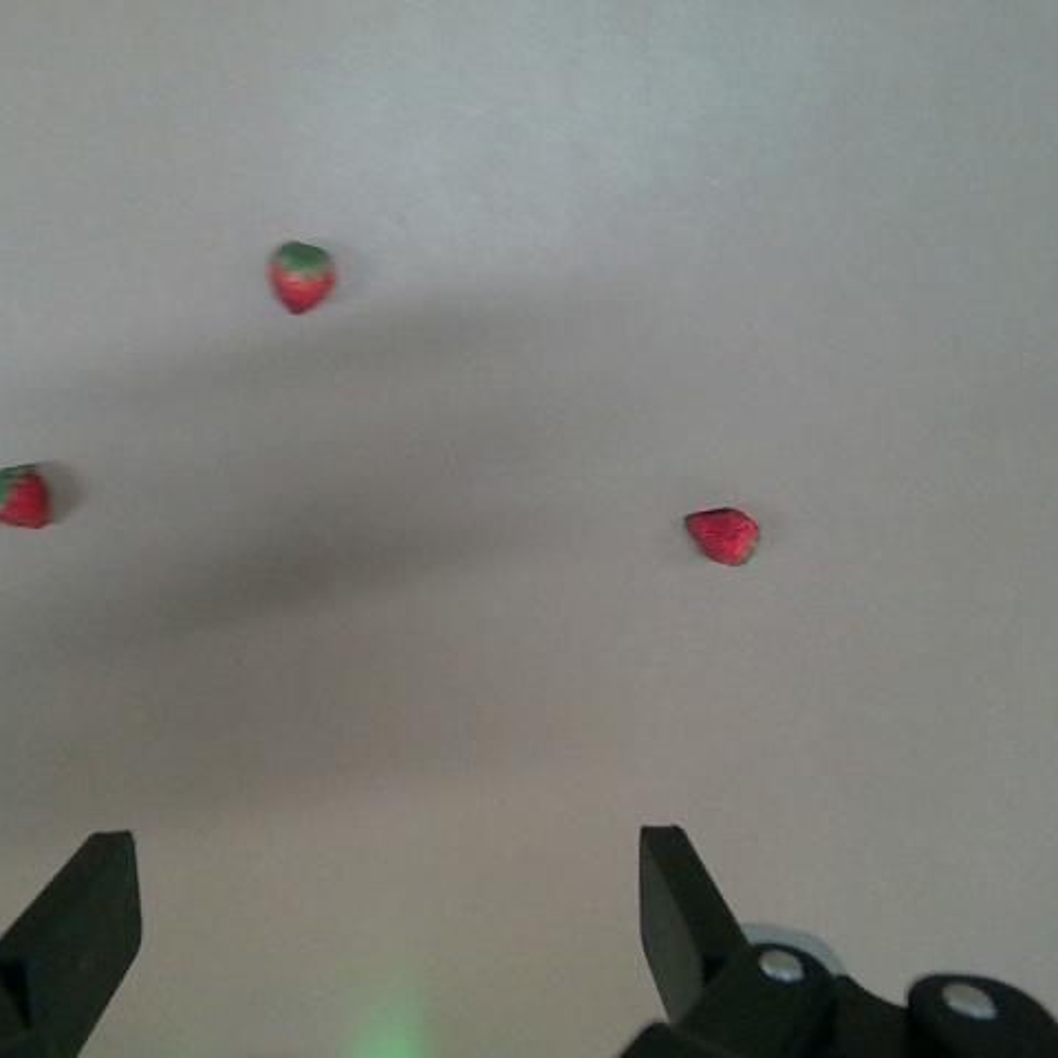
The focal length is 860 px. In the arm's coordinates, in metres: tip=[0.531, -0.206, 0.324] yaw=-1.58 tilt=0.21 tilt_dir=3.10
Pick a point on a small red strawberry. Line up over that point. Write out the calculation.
Small red strawberry: pixel (300, 270)
Where the gripper would land: (424, 449)
Offset right in the picture ≈ -0.059 m
Offset up in the picture ≈ 0.097 m
Picture right, in the arm's axes = (cos(yaw), sin(yaw)) = (cos(-1.58), sin(-1.58)) = (-0.009, -1.000)
Picture up, in the arm's axes = (-sin(yaw), cos(yaw)) = (1.000, -0.009)
Move = offset right × picture right + offset up × picture up = -0.059 × (-0.009, -1.000) + 0.097 × (1.000, -0.009) = (0.098, 0.058) m
New position = tip + move = (0.531, -0.206) + (0.098, 0.058) = (0.629, -0.148) m
Length of the move = √(0.098² + 0.058²) = 0.114 m
Lined up before moving (within 0.02 m)? 0.114 ≥ 0.02, so no
